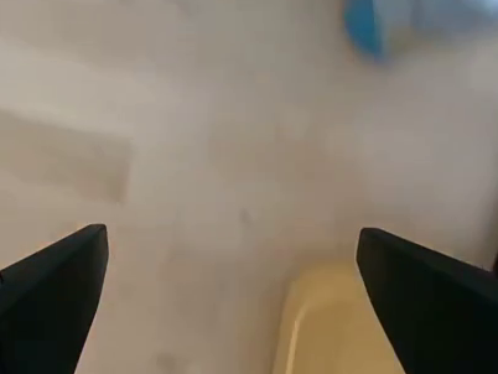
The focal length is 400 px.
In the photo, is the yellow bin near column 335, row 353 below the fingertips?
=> Yes.
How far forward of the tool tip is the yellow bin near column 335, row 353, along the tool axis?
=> Around 14.1 centimeters.
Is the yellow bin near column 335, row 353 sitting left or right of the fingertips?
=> Right.
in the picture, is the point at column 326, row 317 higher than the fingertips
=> No.
